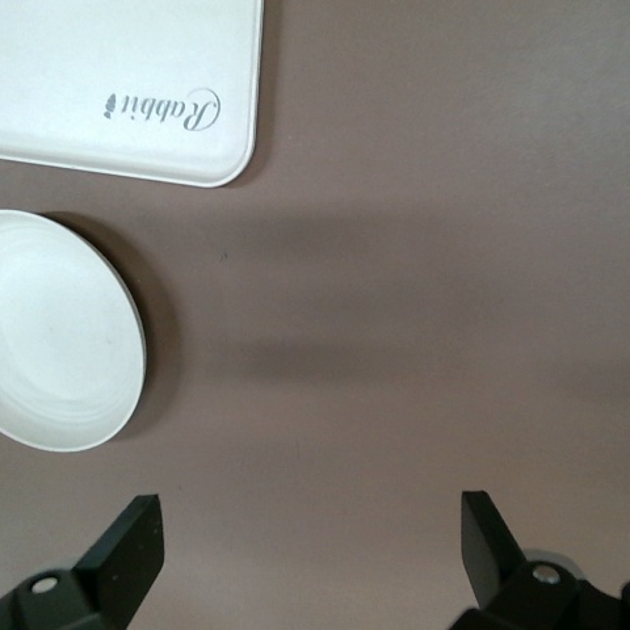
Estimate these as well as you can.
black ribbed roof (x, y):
black ribbed roof not visible
pixel of the plate:
(33, 328)
the tray seen at (93, 78) up/down from approach axis (gripper frame) (millimetres; use signs: + is down):
-196
